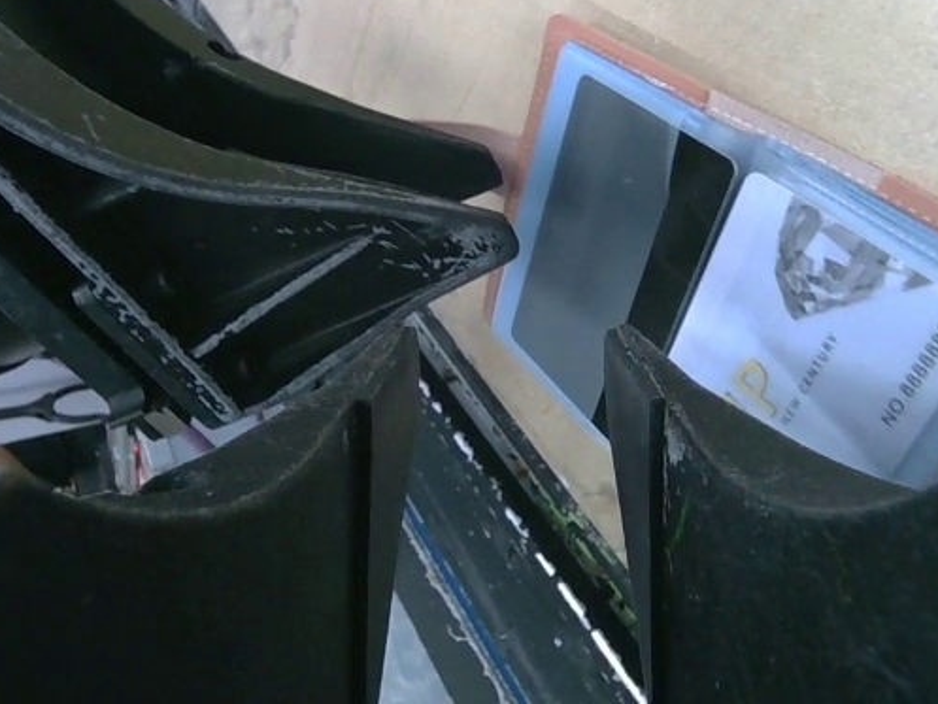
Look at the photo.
> Is the white VIP card sitting left or right of the fingertips?
Options: left | right
right
